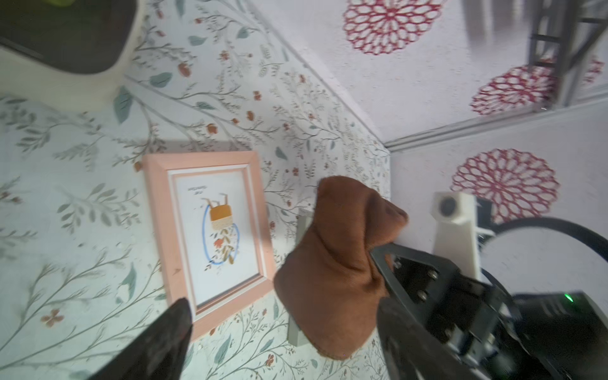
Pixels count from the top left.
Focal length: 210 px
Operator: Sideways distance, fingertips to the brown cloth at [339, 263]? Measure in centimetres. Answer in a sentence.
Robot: To be in line with the brown cloth at [339, 263], the fingertips should slide 4.4 cm to the right.
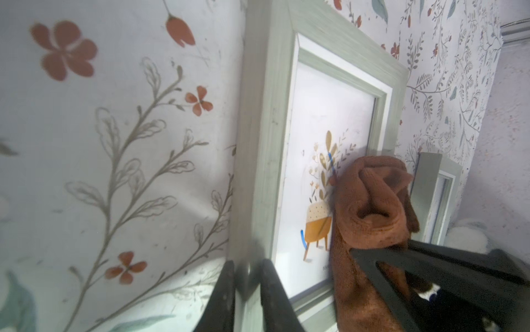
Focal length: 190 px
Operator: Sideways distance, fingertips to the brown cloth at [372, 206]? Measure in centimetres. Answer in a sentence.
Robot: To be in line with the brown cloth at [372, 206], the fingertips should slide 8.3 cm to the right.
